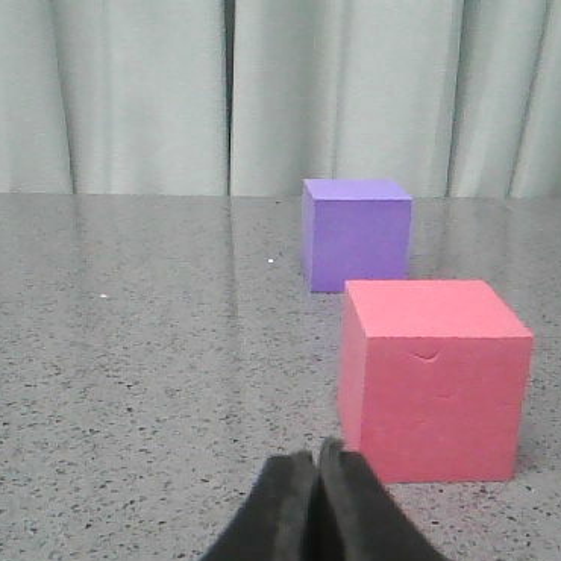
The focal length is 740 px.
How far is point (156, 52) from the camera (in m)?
0.655
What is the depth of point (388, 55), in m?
0.667
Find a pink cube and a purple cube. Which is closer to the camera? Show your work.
Pink cube: at (435, 357), depth ~ 25.6 cm
Purple cube: at (354, 219), depth ~ 44.7 cm
Depths: 25.6 < 44.7
Answer: pink cube
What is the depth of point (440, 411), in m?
0.266
